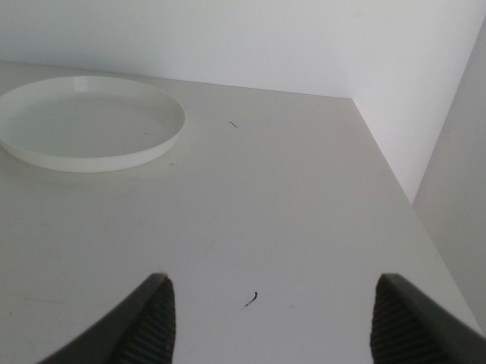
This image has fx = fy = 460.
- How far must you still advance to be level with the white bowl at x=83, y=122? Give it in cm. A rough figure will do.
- Ignoring sideways offset, the white bowl at x=83, y=122 is ahead of the fingertips along the approach axis by 37 cm.
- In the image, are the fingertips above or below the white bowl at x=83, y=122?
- The fingertips appear below the white bowl at x=83, y=122 in the image.
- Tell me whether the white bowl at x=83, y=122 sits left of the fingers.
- Yes.
